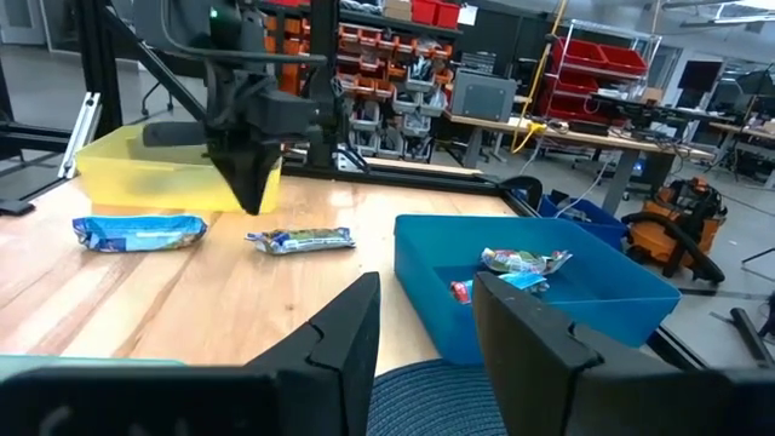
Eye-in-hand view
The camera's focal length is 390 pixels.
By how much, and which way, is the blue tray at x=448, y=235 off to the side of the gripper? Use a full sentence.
Compared with the fingertips, the blue tray at x=448, y=235 sits off to the side by 6.1 centimeters to the right.
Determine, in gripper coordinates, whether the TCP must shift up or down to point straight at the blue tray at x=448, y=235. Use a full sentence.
To aim directly at the blue tray at x=448, y=235, the end effector must shift, in its own frame, down.
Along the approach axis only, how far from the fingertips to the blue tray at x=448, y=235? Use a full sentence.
The approach-axis offset between the TCP and the blue tray at x=448, y=235 is 36.3 centimeters.
